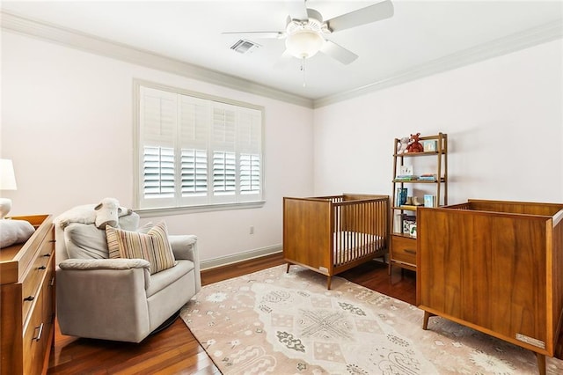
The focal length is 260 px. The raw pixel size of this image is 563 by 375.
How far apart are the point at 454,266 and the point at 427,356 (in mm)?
636

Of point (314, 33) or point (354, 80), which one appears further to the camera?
point (354, 80)

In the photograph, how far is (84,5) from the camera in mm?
2086

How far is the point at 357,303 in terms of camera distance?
2.46 meters

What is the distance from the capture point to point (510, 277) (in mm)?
1632

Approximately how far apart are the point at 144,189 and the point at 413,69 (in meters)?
3.51

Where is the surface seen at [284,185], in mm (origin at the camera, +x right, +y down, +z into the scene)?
(50, -36, 4203)

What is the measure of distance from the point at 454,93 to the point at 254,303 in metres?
3.15

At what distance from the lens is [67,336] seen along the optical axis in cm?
196

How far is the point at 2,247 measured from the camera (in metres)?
1.08

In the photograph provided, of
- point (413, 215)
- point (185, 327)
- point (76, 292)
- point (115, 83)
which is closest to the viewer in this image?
point (76, 292)

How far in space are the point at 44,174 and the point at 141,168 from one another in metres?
0.79

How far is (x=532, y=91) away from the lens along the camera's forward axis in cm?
247

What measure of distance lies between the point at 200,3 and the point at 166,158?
1.63 meters

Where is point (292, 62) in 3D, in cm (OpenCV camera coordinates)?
(13, -147, 306)

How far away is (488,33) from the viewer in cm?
247

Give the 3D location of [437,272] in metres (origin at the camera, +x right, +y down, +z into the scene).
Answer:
(1.18, 0.64, 1.96)

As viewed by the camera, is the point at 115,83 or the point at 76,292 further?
the point at 115,83

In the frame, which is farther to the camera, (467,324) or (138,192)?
(138,192)

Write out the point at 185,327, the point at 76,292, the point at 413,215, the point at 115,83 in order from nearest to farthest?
1. the point at 76,292
2. the point at 185,327
3. the point at 115,83
4. the point at 413,215

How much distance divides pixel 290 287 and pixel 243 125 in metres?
2.24

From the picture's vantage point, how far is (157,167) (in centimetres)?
296

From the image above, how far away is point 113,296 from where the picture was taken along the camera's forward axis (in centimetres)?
174
